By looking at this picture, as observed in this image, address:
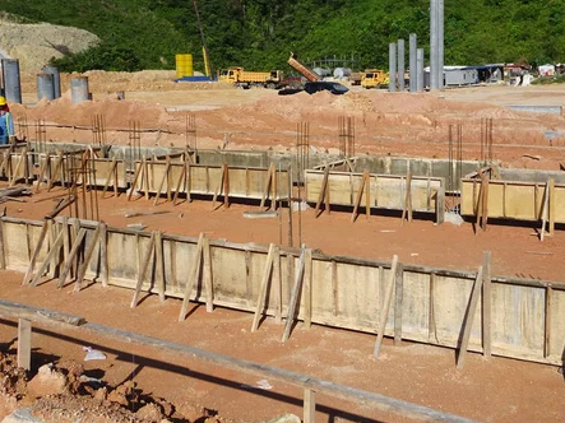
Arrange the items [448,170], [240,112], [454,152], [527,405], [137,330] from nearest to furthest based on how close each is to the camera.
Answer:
1. [527,405]
2. [137,330]
3. [448,170]
4. [454,152]
5. [240,112]

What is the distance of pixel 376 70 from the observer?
163 feet

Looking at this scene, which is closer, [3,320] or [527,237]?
[3,320]

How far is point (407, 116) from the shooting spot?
26.4 meters

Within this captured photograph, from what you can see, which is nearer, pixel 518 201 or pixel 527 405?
pixel 527 405

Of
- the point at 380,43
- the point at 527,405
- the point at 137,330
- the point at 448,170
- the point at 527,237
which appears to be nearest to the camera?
the point at 527,405

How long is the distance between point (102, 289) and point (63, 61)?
167 feet

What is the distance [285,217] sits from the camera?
54.3ft

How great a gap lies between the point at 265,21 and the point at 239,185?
196ft

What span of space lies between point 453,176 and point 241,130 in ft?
39.4

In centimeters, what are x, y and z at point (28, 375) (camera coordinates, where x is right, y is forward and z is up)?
(-253, 768, -163)

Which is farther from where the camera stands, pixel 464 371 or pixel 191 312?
pixel 191 312

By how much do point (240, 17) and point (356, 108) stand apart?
51427mm

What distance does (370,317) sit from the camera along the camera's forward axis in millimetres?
9527

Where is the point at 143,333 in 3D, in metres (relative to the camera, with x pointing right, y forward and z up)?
(-1.79, 9.91, -1.57)

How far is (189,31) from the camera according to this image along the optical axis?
238 feet

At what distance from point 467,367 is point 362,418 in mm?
1765

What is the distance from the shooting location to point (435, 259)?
12.7 m

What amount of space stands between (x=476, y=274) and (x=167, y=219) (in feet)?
30.3

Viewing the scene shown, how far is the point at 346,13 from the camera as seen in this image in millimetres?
66909

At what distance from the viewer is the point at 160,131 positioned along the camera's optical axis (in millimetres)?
25964

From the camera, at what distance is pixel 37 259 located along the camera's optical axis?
1259cm

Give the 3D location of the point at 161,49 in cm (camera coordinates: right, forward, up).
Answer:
(-1078, 6800, 1448)
